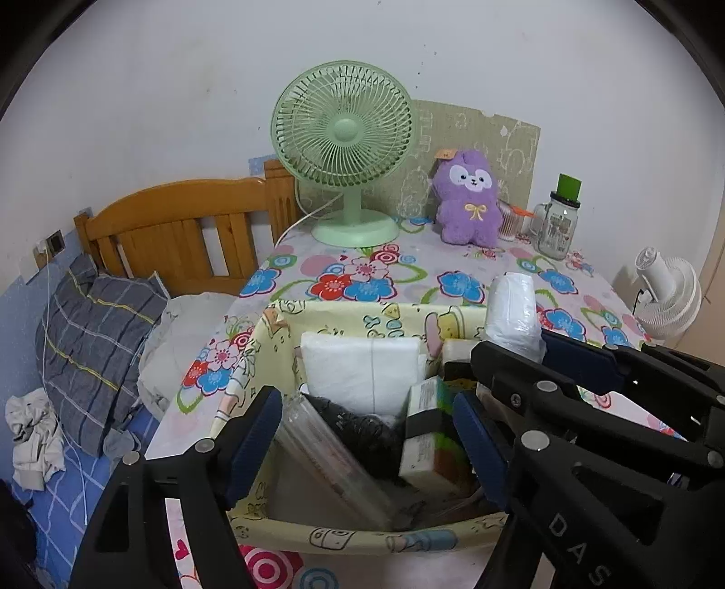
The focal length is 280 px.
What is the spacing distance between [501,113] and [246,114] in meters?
0.575

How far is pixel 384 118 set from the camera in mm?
325

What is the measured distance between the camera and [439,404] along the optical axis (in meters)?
0.160

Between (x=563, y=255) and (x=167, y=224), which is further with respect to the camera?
(x=167, y=224)

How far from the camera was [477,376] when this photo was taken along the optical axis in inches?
4.55

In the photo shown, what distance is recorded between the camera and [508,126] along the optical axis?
1.505 ft

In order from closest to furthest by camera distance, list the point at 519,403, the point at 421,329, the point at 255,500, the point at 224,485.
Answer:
the point at 224,485
the point at 519,403
the point at 255,500
the point at 421,329

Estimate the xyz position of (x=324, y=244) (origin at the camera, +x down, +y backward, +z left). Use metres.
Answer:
(-0.132, -0.498, 0.075)

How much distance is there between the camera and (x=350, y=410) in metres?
0.203

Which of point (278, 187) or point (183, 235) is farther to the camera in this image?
point (183, 235)

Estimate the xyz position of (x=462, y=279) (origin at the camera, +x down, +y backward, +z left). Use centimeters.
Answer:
(-5.8, -41.0, -15.1)

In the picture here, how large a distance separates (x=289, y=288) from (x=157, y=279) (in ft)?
2.090

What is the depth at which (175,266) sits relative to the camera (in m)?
0.707

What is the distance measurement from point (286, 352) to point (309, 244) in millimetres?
340

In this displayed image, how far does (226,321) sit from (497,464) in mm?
342

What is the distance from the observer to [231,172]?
0.561m

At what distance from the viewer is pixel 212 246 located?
2.263 ft
